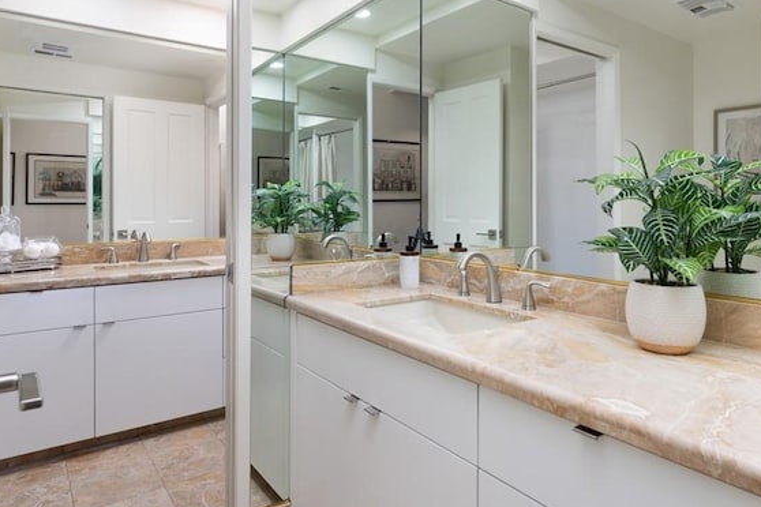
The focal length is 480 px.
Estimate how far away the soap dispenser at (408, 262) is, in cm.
199.1
